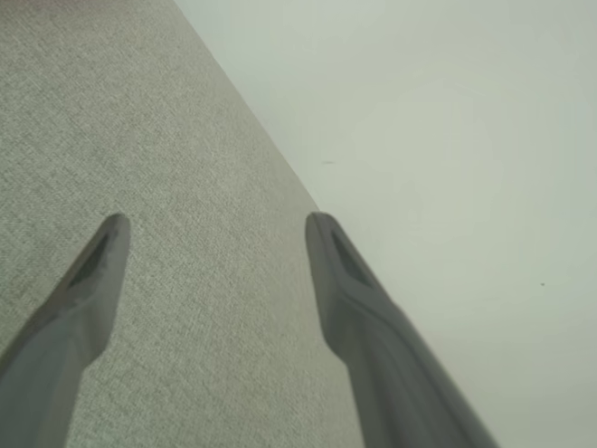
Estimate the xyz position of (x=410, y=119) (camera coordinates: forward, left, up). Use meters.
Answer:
(0.651, -0.152, 0.145)

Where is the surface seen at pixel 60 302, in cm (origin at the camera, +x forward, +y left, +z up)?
(7.5, 4.4, -1.5)

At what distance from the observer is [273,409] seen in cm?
25.8

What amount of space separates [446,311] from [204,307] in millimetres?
702

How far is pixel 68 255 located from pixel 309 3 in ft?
1.64

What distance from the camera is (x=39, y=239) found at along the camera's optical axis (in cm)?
16.1

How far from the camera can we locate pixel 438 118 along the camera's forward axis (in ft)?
2.13

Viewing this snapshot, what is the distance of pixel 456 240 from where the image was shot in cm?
76.6

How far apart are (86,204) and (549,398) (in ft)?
3.46

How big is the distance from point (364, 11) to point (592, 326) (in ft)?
2.25

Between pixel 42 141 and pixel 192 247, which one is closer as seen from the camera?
pixel 42 141

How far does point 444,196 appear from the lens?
0.72m

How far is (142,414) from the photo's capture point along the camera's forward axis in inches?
7.01

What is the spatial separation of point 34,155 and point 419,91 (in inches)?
21.76

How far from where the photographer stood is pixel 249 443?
0.23 meters

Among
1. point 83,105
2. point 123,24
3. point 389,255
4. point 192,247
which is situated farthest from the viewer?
point 389,255

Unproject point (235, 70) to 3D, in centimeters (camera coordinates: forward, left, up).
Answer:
(60.5, 8.6, 21.4)

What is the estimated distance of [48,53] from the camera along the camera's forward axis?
0.20m

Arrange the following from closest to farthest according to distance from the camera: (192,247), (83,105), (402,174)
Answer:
(83,105)
(192,247)
(402,174)

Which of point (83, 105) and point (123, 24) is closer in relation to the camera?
point (83, 105)

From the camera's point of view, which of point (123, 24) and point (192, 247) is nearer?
point (192, 247)

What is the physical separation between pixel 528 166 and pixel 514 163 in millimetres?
20

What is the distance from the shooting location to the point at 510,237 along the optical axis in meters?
0.76
